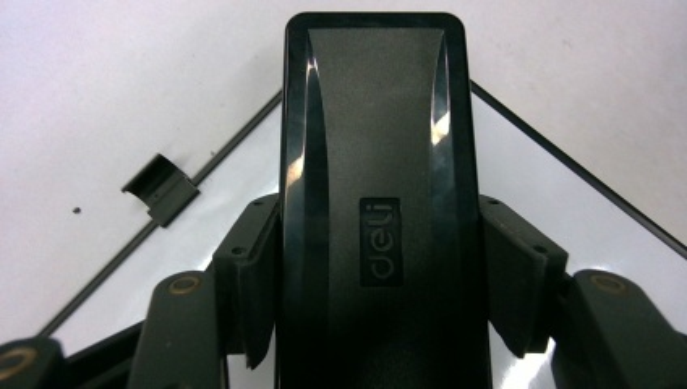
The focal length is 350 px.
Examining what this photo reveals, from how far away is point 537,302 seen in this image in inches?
2.44

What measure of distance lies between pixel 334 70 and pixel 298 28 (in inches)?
0.57

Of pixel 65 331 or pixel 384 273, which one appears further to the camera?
pixel 65 331

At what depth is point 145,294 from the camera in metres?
0.111

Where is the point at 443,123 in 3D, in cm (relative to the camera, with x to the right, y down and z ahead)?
(2.3, -1.6, 8.1)

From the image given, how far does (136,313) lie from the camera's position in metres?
0.110

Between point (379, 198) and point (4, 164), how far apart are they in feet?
0.443

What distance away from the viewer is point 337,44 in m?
0.085

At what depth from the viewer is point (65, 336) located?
0.109 meters

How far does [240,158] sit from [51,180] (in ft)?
0.222

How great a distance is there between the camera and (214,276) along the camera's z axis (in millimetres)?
63

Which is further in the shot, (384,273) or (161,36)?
(161,36)

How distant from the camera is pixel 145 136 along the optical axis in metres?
0.124

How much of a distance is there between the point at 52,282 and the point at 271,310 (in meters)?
0.090

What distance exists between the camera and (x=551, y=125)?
0.124 m

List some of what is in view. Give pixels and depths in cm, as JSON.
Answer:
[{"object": "black Deli-branded block", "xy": [376, 201], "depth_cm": 7.9}]

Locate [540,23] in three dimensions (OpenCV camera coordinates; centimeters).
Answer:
(7.4, -6.5, 13.2)

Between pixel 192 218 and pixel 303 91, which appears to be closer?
pixel 303 91
